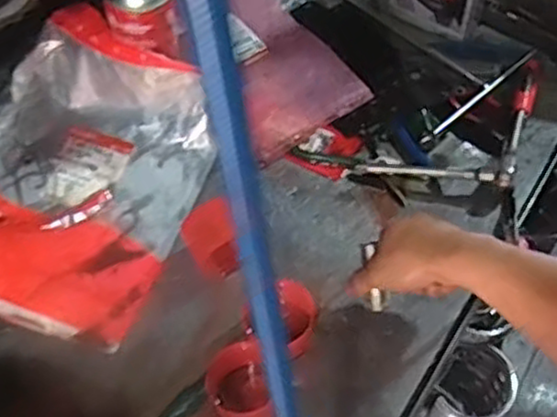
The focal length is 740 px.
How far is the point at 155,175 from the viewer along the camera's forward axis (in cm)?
79.7

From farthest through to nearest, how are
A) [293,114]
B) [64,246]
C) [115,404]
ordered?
1. [293,114]
2. [64,246]
3. [115,404]

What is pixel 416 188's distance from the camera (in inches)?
31.31

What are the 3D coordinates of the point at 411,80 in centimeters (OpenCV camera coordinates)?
(15.7, -15.1, 85.3)

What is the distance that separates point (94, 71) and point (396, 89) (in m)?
0.336

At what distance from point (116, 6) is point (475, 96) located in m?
0.401

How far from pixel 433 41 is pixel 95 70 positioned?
402mm

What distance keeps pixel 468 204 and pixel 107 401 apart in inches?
16.02

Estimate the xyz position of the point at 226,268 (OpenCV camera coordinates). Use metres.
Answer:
(-0.051, 0.061, 0.748)

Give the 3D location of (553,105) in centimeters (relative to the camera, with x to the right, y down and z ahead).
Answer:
(33.3, -12.5, 86.1)

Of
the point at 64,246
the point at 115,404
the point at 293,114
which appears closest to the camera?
the point at 115,404

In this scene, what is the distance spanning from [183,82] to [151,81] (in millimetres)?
34

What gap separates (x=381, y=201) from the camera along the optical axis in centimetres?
79.0

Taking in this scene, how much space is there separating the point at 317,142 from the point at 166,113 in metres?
0.167

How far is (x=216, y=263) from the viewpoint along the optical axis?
74.5 centimetres

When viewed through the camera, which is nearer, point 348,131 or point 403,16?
point 348,131

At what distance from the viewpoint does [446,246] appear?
561 millimetres

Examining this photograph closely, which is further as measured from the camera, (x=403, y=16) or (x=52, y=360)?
(x=403, y=16)

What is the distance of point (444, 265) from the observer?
0.562 meters

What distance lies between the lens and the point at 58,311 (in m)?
0.724

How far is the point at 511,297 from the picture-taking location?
0.519m

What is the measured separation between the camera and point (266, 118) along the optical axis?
855mm
